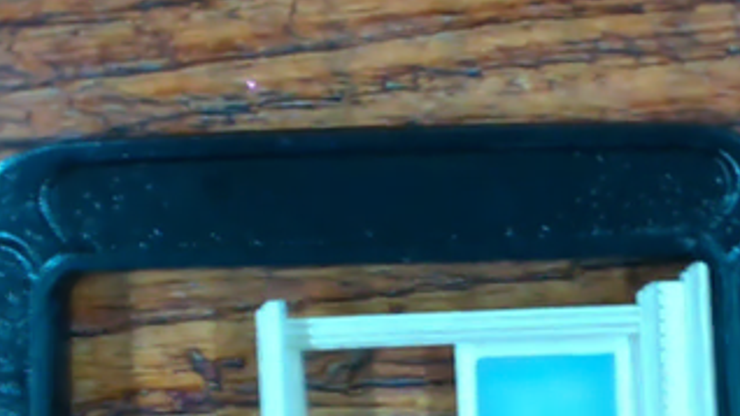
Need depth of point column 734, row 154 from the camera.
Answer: Roughly 33.8 centimetres
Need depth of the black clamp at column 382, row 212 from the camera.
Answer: Roughly 35.7 centimetres
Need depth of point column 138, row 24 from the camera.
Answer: Roughly 38.6 centimetres
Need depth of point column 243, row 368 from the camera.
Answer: Roughly 37.4 centimetres
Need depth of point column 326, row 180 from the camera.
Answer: Roughly 36.1 centimetres
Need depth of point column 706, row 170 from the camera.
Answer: Roughly 34.0 centimetres
